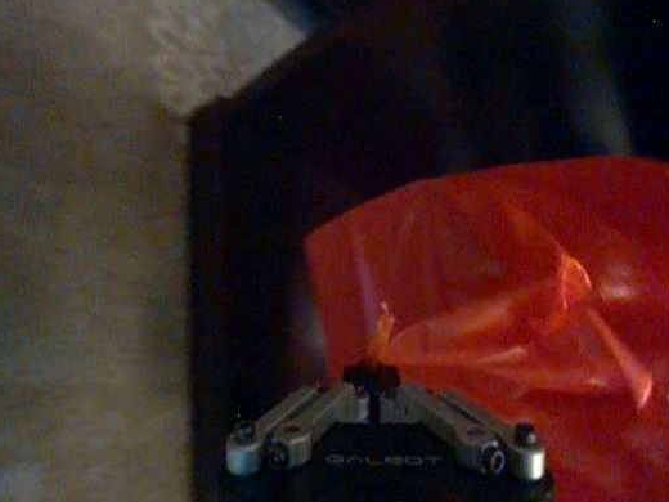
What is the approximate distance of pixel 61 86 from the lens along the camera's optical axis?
0.52 metres

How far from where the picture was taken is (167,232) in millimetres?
603

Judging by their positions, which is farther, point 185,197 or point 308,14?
point 308,14

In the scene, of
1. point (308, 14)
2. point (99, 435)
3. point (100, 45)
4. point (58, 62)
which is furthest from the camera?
point (308, 14)

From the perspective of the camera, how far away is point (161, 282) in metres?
0.58

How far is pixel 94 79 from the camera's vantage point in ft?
1.84

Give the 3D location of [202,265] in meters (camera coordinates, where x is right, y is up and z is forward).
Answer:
(-0.178, -0.015, 0.574)

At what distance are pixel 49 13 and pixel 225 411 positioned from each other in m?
0.43

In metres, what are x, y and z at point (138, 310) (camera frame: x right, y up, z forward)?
(-0.249, -0.057, 0.542)

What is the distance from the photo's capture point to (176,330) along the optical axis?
0.58 metres

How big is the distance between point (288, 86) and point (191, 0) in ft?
0.96

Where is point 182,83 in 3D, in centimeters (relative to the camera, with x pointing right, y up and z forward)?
(-24.6, 20.4, 68.0)

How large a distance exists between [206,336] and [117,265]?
0.13 meters

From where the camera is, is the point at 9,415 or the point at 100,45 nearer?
the point at 9,415

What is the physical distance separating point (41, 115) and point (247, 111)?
0.791ft

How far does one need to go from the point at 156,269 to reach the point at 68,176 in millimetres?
133

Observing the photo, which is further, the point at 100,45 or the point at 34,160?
the point at 100,45

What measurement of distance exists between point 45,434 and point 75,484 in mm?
50

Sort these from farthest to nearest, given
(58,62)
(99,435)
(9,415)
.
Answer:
1. (58,62)
2. (99,435)
3. (9,415)

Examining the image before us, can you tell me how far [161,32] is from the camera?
662 mm

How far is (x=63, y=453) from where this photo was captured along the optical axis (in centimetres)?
44.2

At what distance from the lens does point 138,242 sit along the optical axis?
0.56 meters

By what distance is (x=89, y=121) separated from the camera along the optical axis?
1.778 ft
